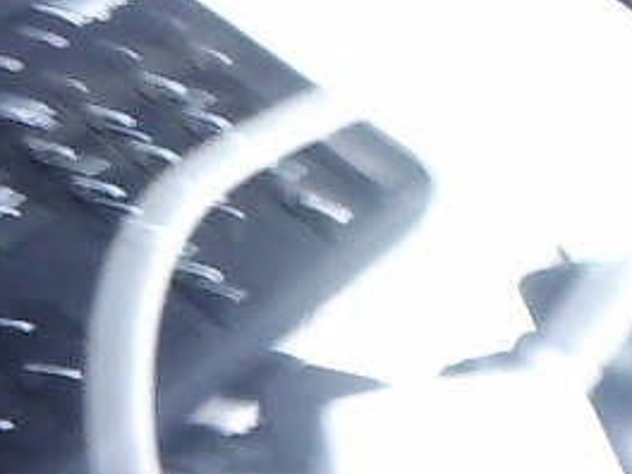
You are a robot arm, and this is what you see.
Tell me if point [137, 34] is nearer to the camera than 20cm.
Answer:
No.
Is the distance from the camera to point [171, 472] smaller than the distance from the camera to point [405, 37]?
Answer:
Yes.
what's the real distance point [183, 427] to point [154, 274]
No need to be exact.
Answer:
~4cm.
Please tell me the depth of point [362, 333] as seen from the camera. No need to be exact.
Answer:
~29cm.
